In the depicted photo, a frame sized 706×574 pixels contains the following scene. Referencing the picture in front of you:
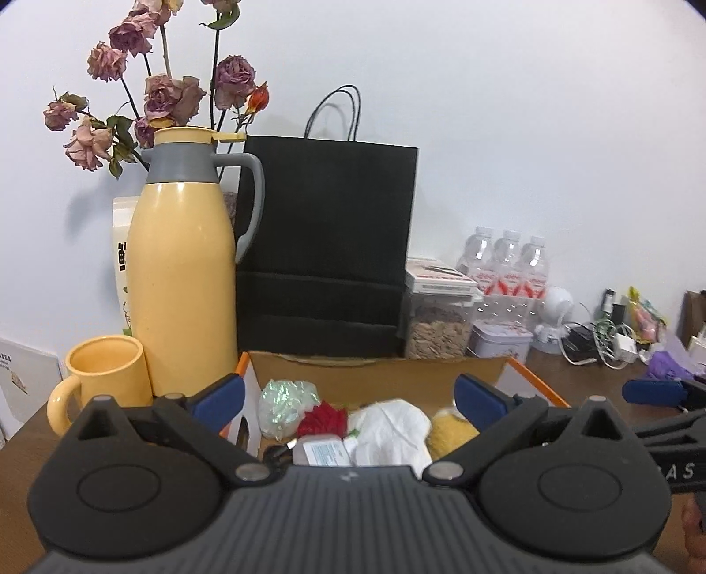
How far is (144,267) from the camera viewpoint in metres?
0.30

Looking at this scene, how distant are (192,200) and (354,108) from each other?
35.2cm

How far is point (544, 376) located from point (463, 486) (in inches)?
21.85

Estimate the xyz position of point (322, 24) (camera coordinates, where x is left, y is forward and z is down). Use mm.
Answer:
(51, 458, -500)

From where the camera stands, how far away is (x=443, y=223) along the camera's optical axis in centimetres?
58.5

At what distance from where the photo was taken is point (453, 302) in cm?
46.8

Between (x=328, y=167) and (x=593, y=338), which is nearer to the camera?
(x=328, y=167)

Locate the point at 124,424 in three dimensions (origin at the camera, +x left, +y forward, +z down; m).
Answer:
(0.060, 0.067, 0.035)

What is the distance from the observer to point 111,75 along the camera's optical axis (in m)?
0.31

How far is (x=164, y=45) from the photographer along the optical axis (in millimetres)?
317

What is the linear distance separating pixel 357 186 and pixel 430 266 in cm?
17.9

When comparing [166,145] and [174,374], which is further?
[174,374]

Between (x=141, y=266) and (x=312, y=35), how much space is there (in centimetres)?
49.9

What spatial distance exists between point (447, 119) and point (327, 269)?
14.17 inches

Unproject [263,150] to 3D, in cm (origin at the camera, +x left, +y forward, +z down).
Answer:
(12.6, 43.9, -20.9)

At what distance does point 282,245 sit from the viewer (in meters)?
0.47

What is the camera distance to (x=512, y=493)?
0.05 m

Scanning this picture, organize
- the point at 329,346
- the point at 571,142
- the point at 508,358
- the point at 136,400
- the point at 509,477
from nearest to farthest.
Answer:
1. the point at 509,477
2. the point at 136,400
3. the point at 508,358
4. the point at 329,346
5. the point at 571,142

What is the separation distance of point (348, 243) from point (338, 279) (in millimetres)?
55

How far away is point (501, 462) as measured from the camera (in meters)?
0.06

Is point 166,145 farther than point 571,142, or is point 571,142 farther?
point 571,142

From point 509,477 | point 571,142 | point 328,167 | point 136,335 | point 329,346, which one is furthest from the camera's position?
point 571,142

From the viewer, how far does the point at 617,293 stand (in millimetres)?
654
